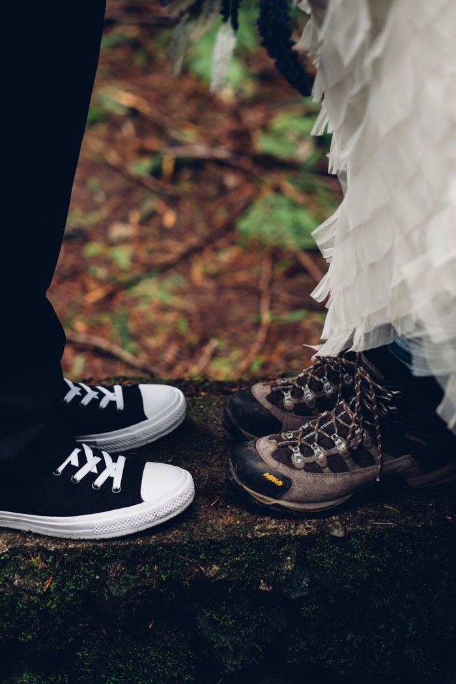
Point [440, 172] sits 26.0 inches from the camera.
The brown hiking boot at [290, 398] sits 38.4 inches from the camera.
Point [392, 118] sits 26.2 inches from the camera.
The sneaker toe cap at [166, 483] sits 34.8 inches from the camera.
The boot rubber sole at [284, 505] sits 34.7 inches from the camera.
